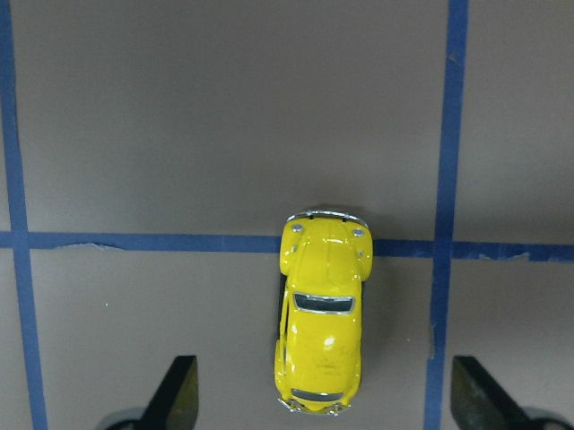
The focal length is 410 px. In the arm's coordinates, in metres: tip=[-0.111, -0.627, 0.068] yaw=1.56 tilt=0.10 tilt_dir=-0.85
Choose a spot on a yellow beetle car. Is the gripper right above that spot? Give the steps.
Yellow beetle car: pixel (326, 257)
Going straight down, the gripper lands at: (321, 327)
Error right in the picture ≈ 0.002 m
Error up in the picture ≈ 0.031 m
Picture right, in the arm's axes = (cos(yaw), sin(yaw)) = (cos(1.56), sin(1.56)) = (0.011, 1.000)
Picture up, in the arm's axes = (-sin(yaw), cos(yaw)) = (-1.000, 0.011)
Move = error right · picture right + error up · picture up = 0.002 · (0.011, 1.000) + 0.031 · (-1.000, 0.011) = (-0.031, 0.002) m
New position = tip + move = (-0.111, -0.627) + (-0.031, 0.002) = (-0.142, -0.625) m
Distance to move = √((-0.031)² + 0.002²) = 0.031 m
Lined up (within 0.02 m)? 0.031 ≥ 0.02, so no
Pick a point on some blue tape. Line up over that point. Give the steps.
Blue tape: pixel (13, 157)
Going straight down, the gripper lands at: (321, 327)
Error right in the picture ≈ -0.167 m
Error up in the picture ≈ 0.079 m
Picture right, in the arm's axes = (cos(yaw), sin(yaw)) = (cos(1.56), sin(1.56)) = (0.011, 1.000)
Picture up, in the arm's axes = (-sin(yaw), cos(yaw)) = (-1.000, 0.011)
Move = error right · picture right + error up · picture up = -0.167 · (0.011, 1.000) + 0.079 · (-1.000, 0.011) = (-0.081, -0.166) m
New position = tip + move = (-0.111, -0.627) + (-0.081, -0.166) = (-0.192, -0.793) m
Distance to move = √((-0.081)² + (-0.166)²) = 0.185 m
Lined up before moving (within 0.02 m)? 0.185 ≥ 0.02, so no
